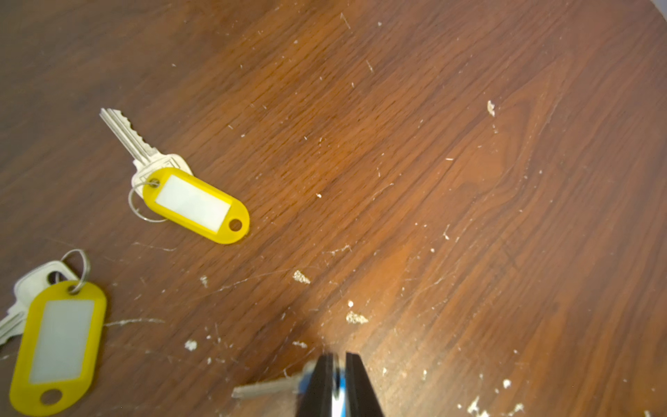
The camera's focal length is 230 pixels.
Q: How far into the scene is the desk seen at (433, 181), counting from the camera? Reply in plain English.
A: The depth of the desk seen at (433, 181) is 14.3 cm.
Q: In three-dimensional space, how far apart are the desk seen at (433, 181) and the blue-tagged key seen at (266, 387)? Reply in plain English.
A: A straight line from the desk seen at (433, 181) to the blue-tagged key seen at (266, 387) would be 13.7 cm long.
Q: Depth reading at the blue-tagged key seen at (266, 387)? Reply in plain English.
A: The blue-tagged key seen at (266, 387) sits 10.9 cm from the camera.
